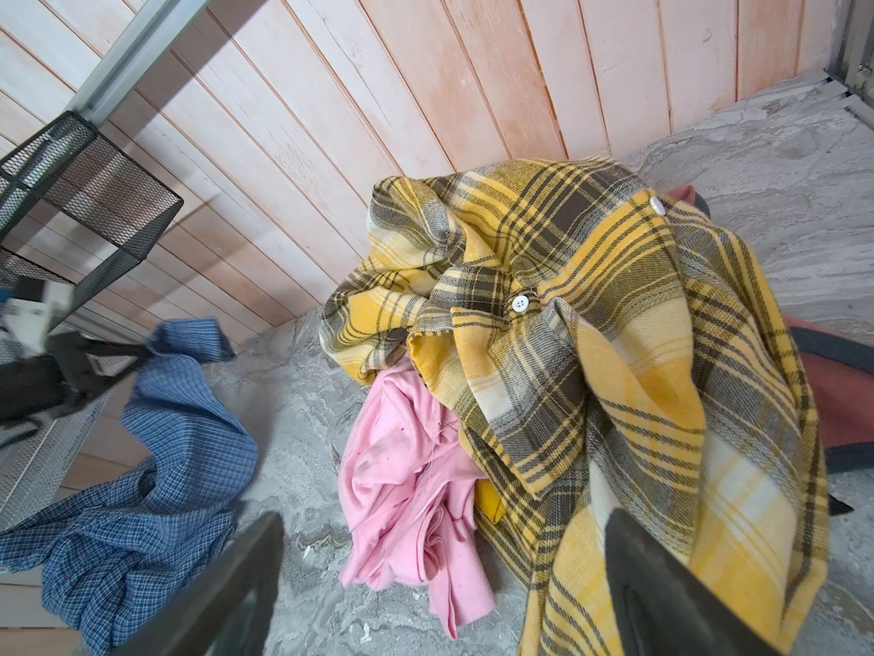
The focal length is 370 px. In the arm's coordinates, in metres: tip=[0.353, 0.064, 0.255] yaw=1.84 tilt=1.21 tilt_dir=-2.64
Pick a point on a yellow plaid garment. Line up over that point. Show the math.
Yellow plaid garment: at (637, 392)
Where the gripper would land: (585, 582)
Gap right in the picture ≈ 0.054 m
Gap up in the picture ≈ 0.066 m
Picture right, in the arm's axes = (cos(yaw), sin(yaw)) = (cos(1.84), sin(1.84)) = (-0.266, 0.964)
Picture up, in the arm's axes = (-sin(yaw), cos(yaw)) = (-0.964, -0.266)
Move = gap right * picture right + gap up * picture up = 0.054 * (-0.266, 0.964) + 0.066 * (-0.964, -0.266) = (-0.078, 0.034) m
Target = tip + move = (0.353, 0.064) + (-0.078, 0.034) = (0.275, 0.098) m
Distance to move = sqrt((-0.078)^2 + 0.034^2) = 0.085 m
Lined up to begin with (within 0.02 m)? 0.085 >= 0.02, so no
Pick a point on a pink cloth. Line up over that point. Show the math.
Pink cloth: at (411, 474)
Where the gripper would land: (585, 582)
Gap right in the picture ≈ -0.130 m
Gap up in the picture ≈ 0.078 m
Picture right, in the arm's axes = (cos(yaw), sin(yaw)) = (cos(1.84), sin(1.84)) = (-0.266, 0.964)
Picture up, in the arm's axes = (-sin(yaw), cos(yaw)) = (-0.964, -0.266)
Move = gap right * picture right + gap up * picture up = -0.130 * (-0.266, 0.964) + 0.078 * (-0.964, -0.266) = (-0.041, -0.146) m
Target = tip + move = (0.353, 0.064) + (-0.041, -0.146) = (0.312, -0.082) m
Distance to move = sqrt((-0.041)^2 + (-0.146)^2) = 0.152 m
Lined up to begin with (within 0.02 m)? 0.152 >= 0.02, so no
